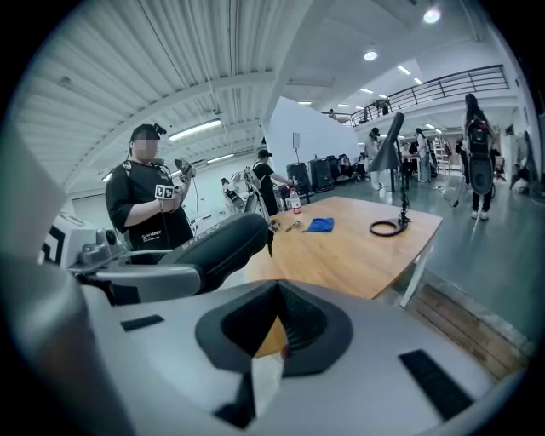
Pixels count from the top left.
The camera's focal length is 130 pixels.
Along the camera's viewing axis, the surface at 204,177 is 4.42 m out.
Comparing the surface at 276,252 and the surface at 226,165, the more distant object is the surface at 226,165.
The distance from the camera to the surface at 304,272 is 0.44 m.
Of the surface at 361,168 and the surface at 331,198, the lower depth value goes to the surface at 331,198.
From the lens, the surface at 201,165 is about 4.33 m away.
